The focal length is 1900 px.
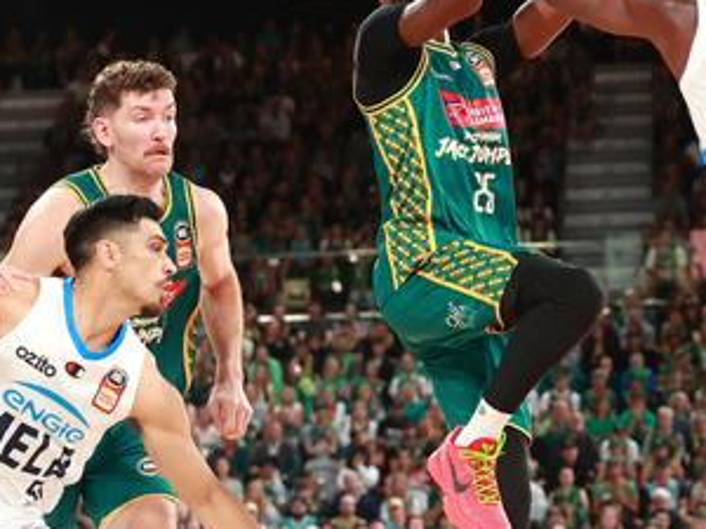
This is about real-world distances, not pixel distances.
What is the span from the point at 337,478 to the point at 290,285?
8.59 feet

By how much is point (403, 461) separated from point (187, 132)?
32.4 ft

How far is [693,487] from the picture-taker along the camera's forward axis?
19656mm

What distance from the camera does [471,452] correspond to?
211 inches

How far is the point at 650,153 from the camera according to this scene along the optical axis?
2763cm

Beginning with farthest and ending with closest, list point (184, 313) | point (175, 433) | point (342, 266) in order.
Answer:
point (342, 266) → point (184, 313) → point (175, 433)

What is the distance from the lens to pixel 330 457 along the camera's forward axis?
820 inches

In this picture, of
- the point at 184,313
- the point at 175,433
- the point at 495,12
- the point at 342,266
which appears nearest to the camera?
the point at 175,433

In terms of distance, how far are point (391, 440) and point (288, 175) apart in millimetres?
7577

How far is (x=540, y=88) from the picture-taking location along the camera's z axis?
28702 millimetres

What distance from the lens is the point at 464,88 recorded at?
228 inches

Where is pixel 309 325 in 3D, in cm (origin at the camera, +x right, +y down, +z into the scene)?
(-50, 71, 2201)

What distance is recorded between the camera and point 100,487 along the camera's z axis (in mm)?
5909

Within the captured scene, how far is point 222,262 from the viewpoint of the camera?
636 cm

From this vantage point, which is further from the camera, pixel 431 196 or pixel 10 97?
pixel 10 97

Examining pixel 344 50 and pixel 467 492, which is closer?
pixel 467 492

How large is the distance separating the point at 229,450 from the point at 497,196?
1539cm

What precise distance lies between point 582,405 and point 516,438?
51.1 ft

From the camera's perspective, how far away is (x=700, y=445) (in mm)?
19924

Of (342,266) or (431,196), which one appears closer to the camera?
(431,196)

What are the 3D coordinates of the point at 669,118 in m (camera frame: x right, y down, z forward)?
(4.61, -2.13, 27.63)

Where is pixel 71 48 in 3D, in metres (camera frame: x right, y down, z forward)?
(-4.59, -3.53, 31.41)

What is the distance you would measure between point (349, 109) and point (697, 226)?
640 cm
